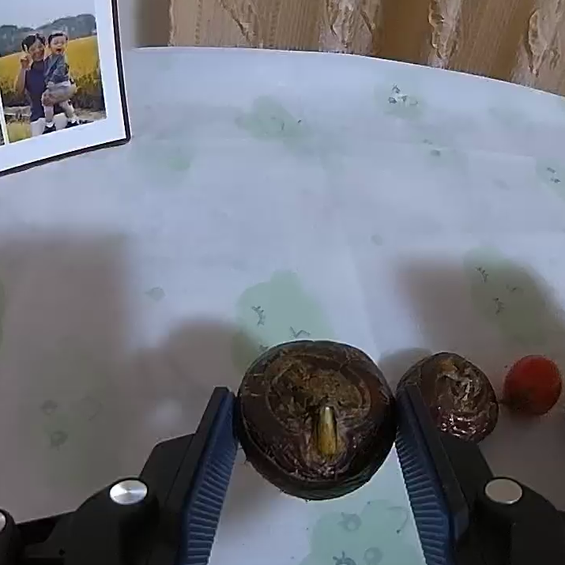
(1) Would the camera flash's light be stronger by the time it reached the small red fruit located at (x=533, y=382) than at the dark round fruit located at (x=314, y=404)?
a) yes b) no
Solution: b
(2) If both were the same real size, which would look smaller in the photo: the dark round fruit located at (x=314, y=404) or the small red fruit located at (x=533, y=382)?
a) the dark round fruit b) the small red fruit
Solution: b
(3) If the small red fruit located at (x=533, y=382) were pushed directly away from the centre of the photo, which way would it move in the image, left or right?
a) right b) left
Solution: a
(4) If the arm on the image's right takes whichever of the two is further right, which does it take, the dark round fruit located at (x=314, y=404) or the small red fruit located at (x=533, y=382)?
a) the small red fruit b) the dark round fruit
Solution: a
